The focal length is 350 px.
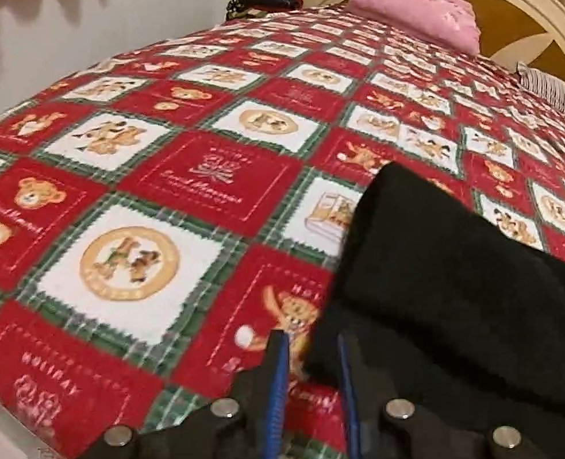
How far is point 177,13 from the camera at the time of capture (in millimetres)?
1523

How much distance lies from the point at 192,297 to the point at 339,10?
1.569 m

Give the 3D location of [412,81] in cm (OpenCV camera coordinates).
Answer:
(23.7, -28.1, 58.6)

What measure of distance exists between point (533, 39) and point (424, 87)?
4.868 feet

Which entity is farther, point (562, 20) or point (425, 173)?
point (562, 20)

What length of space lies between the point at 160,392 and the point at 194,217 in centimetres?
11.0

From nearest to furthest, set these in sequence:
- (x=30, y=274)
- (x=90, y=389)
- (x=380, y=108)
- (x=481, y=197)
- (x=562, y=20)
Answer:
(x=90, y=389) → (x=30, y=274) → (x=481, y=197) → (x=380, y=108) → (x=562, y=20)

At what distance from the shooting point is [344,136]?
0.341 metres

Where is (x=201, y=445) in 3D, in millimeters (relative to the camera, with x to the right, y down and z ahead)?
(-18, 45, 63)

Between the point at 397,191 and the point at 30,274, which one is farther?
the point at 397,191

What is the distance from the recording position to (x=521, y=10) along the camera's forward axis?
49.01 inches

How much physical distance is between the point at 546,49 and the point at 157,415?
2.133 metres

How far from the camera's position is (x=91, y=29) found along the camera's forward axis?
1079 millimetres

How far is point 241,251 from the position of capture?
7.96 inches

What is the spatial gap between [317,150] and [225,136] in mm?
81

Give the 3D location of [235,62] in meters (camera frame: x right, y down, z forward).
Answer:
(-0.068, -0.235, 0.454)

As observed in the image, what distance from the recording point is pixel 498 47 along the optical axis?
4.677ft

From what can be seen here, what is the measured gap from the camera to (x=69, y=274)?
0.165 m

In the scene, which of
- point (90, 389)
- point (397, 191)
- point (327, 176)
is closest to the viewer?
point (90, 389)

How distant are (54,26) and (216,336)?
133.5cm

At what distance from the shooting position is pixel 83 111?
287 millimetres

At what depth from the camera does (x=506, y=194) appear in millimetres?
338
